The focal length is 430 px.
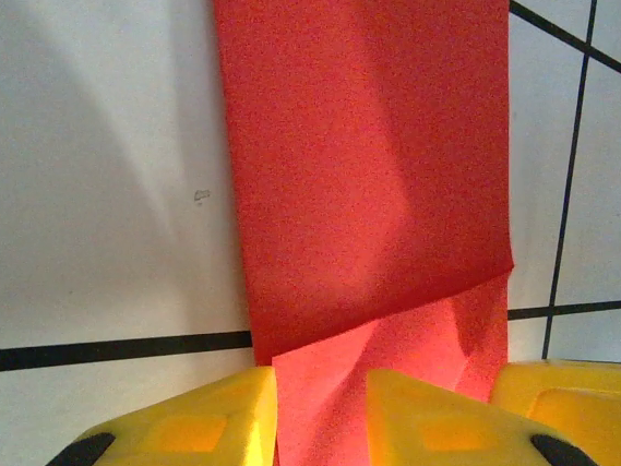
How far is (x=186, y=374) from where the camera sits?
0.09 metres

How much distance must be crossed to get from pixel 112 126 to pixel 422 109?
0.08 metres

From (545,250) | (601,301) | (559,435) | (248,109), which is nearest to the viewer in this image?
(559,435)

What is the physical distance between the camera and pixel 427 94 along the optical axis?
0.12 m

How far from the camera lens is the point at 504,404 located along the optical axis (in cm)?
13.2

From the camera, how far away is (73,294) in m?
0.08

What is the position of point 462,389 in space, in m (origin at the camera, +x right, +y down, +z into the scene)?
(0.049, 0.051, 0.139)

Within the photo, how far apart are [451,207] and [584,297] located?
0.313ft

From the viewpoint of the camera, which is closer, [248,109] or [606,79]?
[248,109]

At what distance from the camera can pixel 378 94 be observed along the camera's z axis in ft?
0.36

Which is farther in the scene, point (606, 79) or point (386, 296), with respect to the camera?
point (606, 79)

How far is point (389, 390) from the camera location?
7.9 cm

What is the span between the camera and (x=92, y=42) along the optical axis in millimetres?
75

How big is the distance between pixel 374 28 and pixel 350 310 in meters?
0.07

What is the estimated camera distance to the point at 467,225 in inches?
5.26

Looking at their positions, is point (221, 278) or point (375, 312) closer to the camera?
point (221, 278)

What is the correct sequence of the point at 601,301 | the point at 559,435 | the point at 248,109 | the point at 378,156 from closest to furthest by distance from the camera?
the point at 559,435 → the point at 248,109 → the point at 378,156 → the point at 601,301

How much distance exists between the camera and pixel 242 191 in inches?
3.65

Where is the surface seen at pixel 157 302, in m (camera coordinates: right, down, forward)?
(-0.031, 0.014, 0.087)

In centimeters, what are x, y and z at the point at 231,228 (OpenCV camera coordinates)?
(-1.7, -0.1, 9.3)

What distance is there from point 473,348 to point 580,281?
0.07 meters
